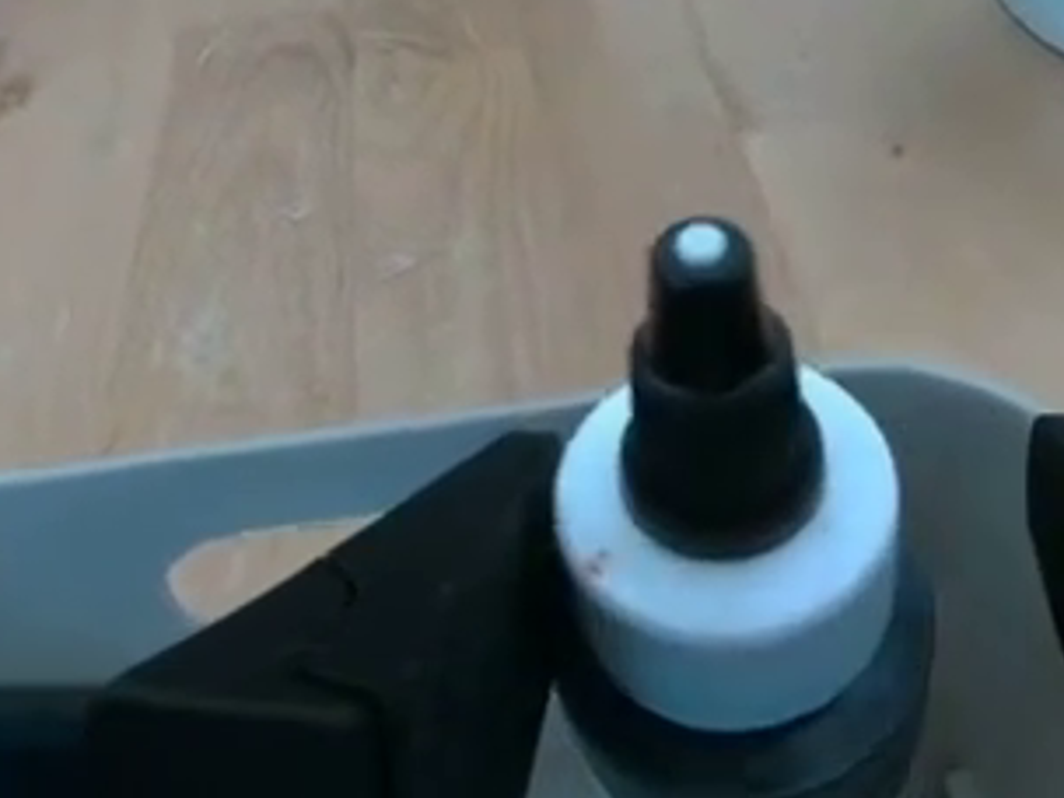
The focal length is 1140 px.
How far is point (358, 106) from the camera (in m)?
0.291
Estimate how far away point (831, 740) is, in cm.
8.8
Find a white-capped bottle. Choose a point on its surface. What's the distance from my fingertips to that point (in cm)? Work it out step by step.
Where the fingertips would meet: pixel (804, 458), depth: about 10.9 cm
White-capped bottle: pixel (719, 502), depth: about 8.2 cm
Forward = object depth - fingertip depth = 8.2 - 10.9 = -2.7 cm
Right of the fingertips: about -0.9 cm
Down from the fingertips: about -0.1 cm
Distance = sqrt(forward^2 + right^2 + down^2) = sqrt((-2.7)^2 + (-0.9)^2 + (-0.1)^2) = 2.8 cm
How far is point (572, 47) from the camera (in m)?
0.310
